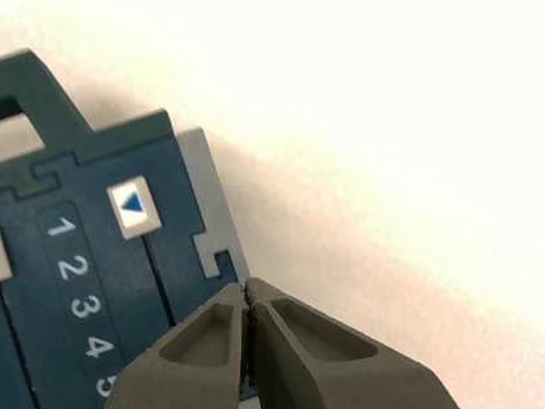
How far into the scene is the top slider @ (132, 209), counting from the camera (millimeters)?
About 189 millimeters.
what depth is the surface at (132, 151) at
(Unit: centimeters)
The camera is 19.3 centimeters from the surface at (132, 151).
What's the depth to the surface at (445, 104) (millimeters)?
Approximately 298 millimeters.
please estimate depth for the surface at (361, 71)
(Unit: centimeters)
Somewhere near 29.3 centimeters.
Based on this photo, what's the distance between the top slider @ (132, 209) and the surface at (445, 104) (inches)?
Roughly 7.4 inches in a straight line.
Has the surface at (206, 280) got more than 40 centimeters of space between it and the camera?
No
